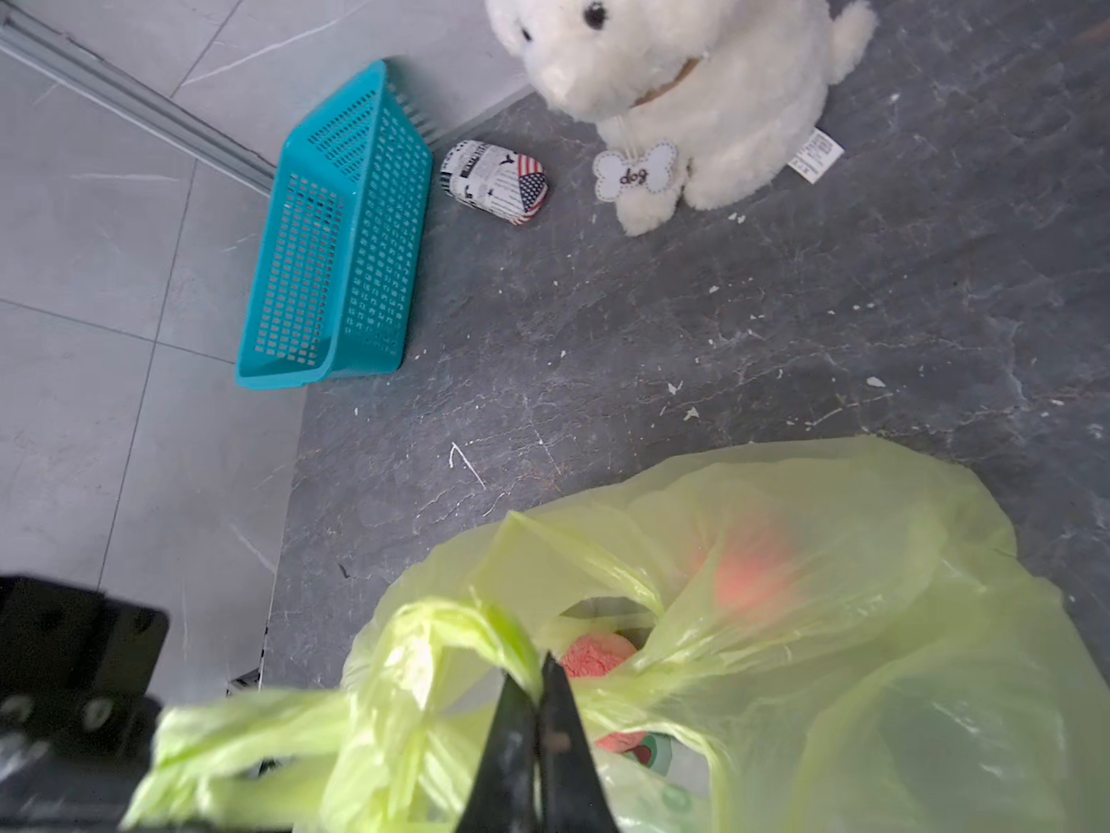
Prompt: Give me the width of the small patterned pouch, please. Answer in cm.
Response: About 6.3 centimeters

